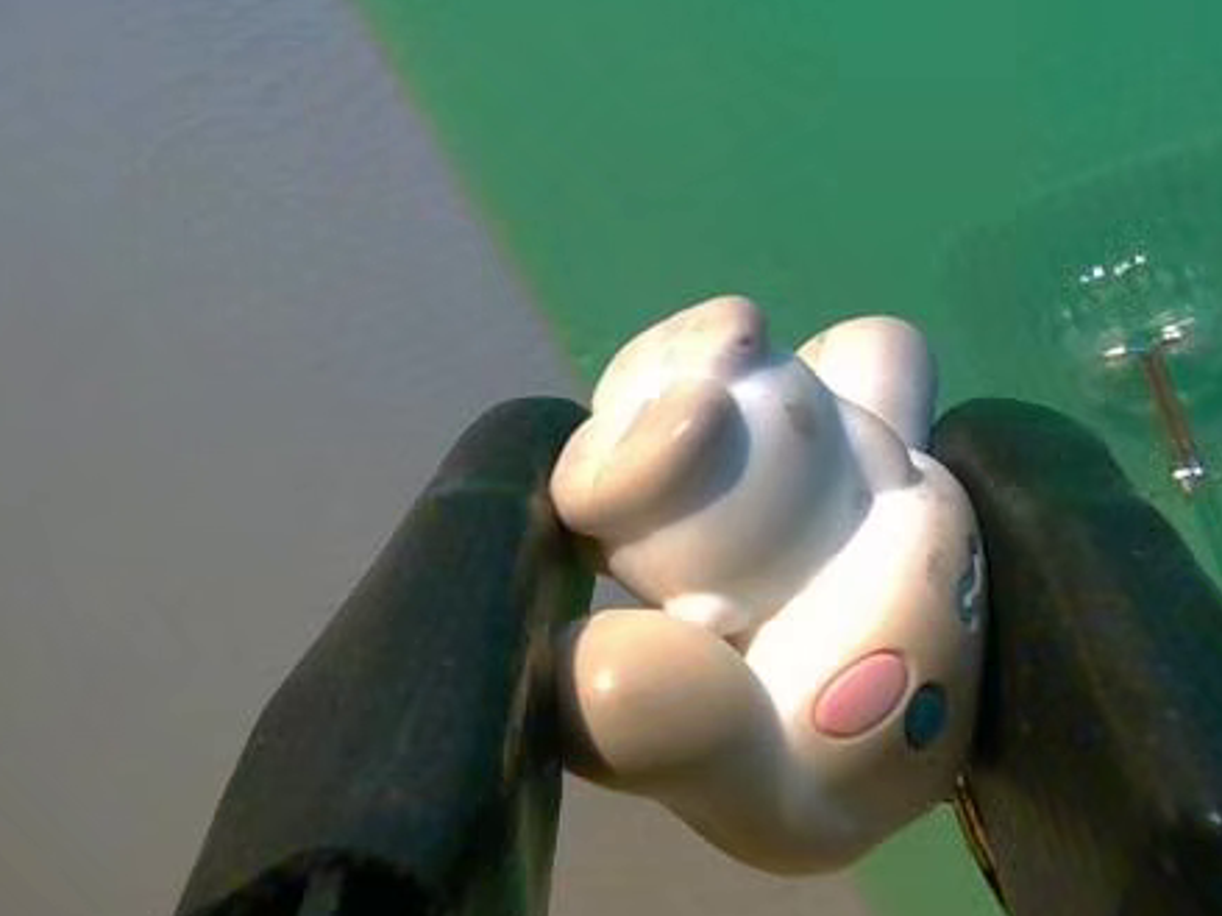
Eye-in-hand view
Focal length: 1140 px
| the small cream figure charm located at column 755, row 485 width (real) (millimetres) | 24 |
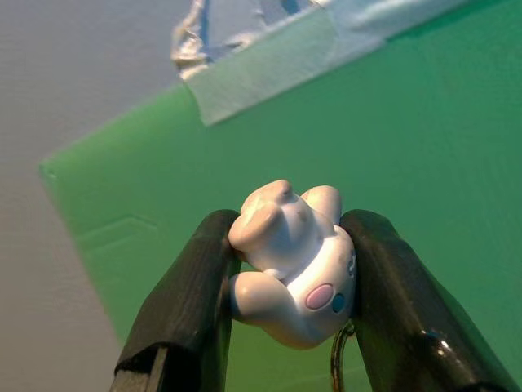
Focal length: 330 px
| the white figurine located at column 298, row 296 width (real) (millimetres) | 24 |
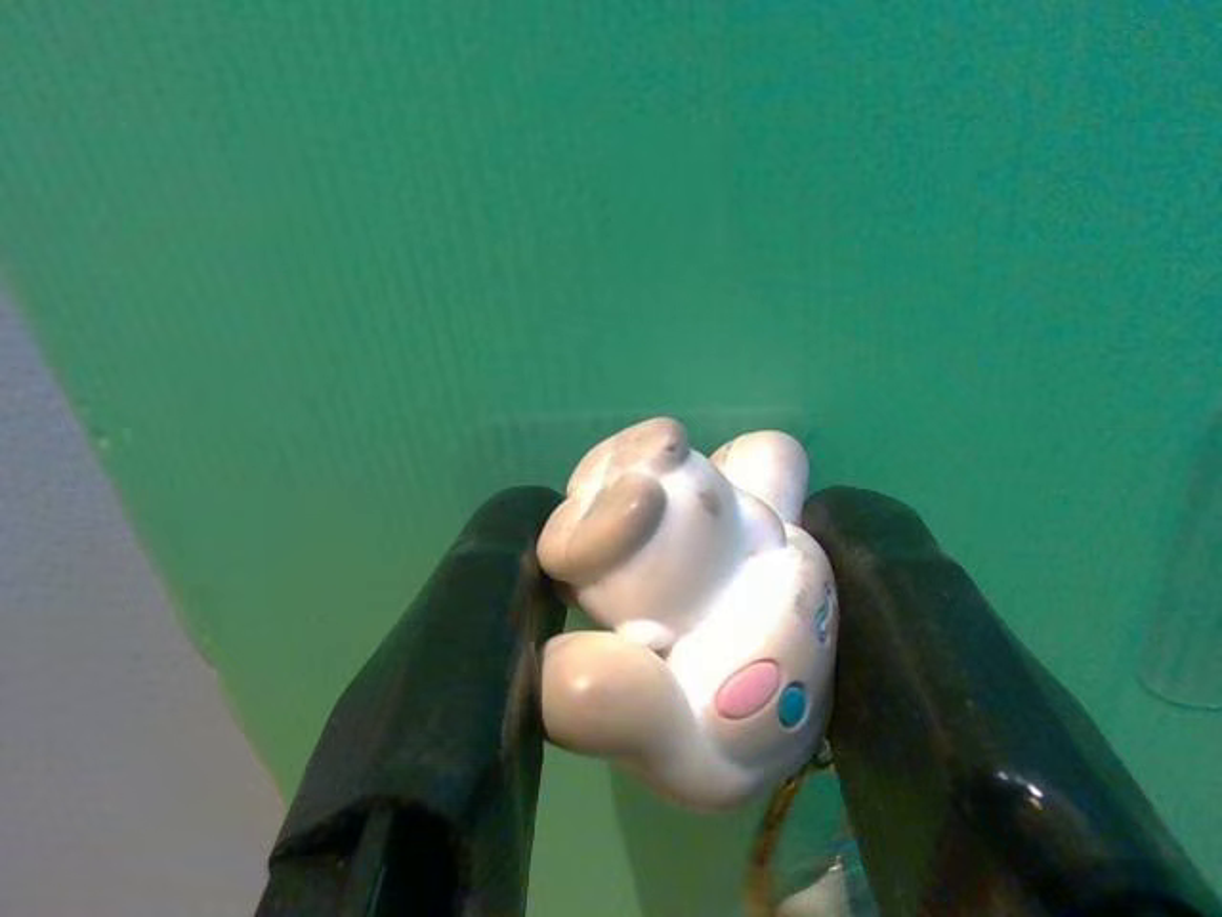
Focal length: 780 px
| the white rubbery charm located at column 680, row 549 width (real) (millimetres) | 25 |
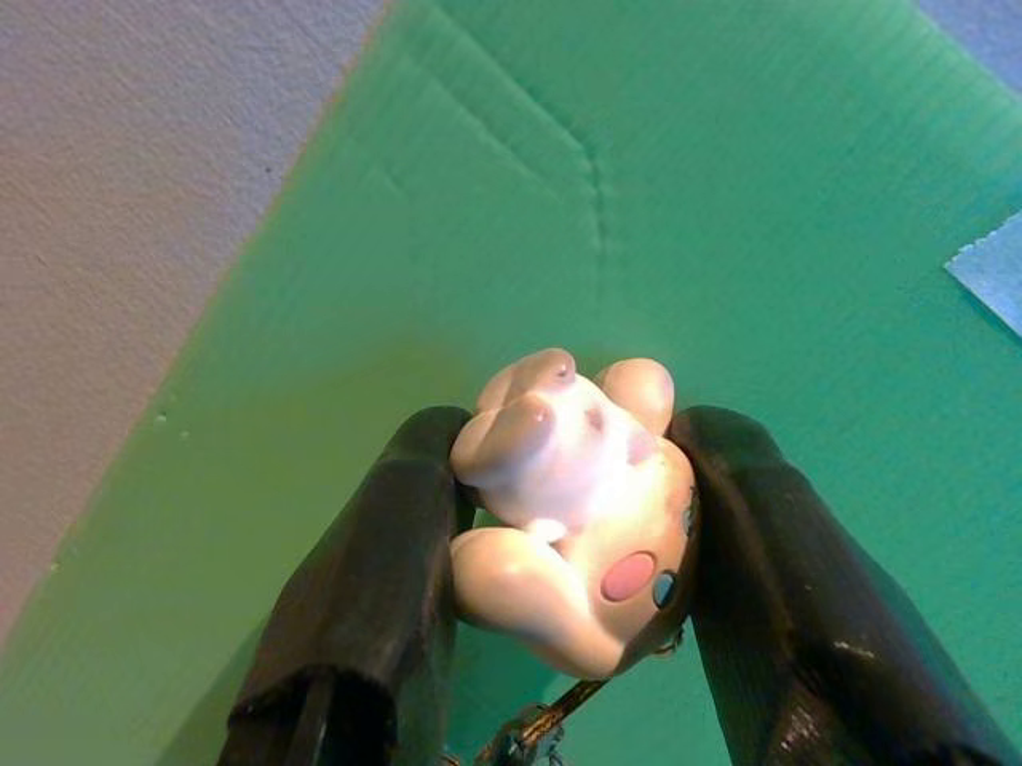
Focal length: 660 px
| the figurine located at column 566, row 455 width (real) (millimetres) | 25 |
